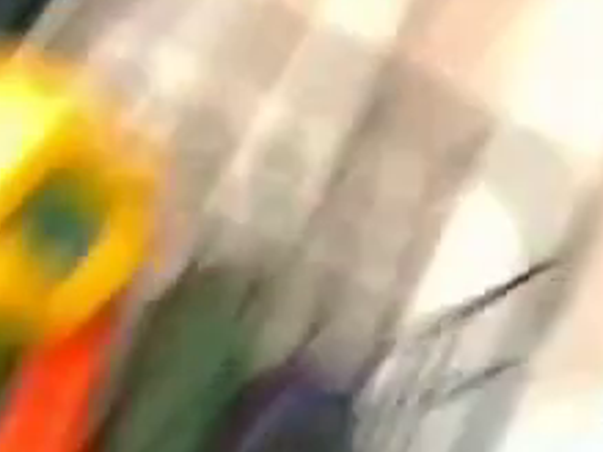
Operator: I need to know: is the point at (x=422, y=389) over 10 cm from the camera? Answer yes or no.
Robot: Yes
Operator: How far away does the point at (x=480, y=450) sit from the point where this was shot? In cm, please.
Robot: It's roughly 30.9 cm from the lens.
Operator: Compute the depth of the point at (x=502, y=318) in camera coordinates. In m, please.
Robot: Maybe 0.323 m.
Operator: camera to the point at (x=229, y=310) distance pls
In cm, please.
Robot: Looks like 31.7 cm.
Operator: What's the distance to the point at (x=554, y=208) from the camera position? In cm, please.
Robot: Somewhere near 33.5 cm.
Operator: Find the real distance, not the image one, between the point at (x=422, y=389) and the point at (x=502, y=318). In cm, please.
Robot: My estimate is 4.0 cm.
